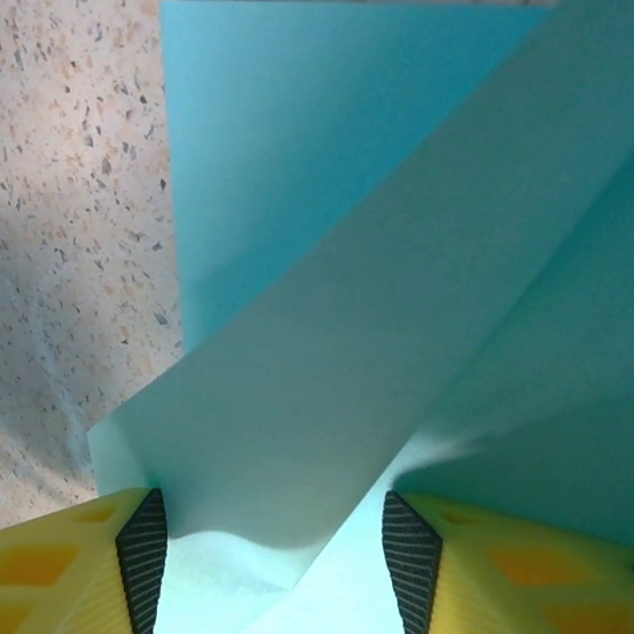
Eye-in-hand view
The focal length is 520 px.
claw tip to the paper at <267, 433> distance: 1.8 centimeters.
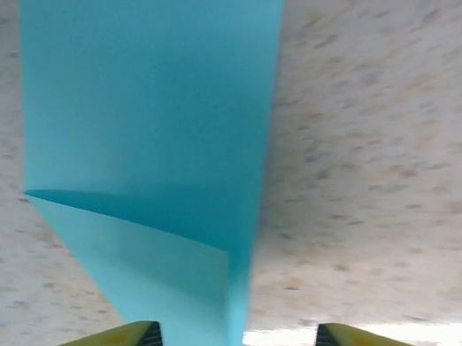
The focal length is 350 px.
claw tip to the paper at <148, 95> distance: 8.9 centimeters.
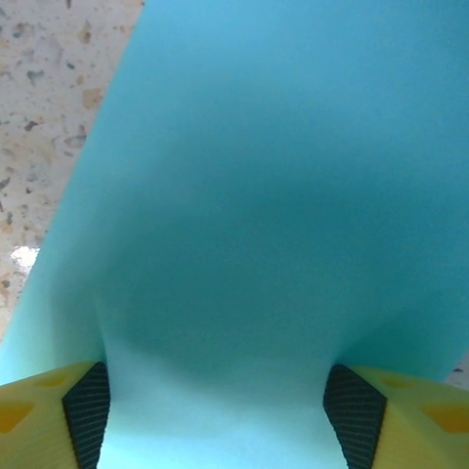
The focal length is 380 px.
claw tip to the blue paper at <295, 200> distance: 4.7 centimeters.
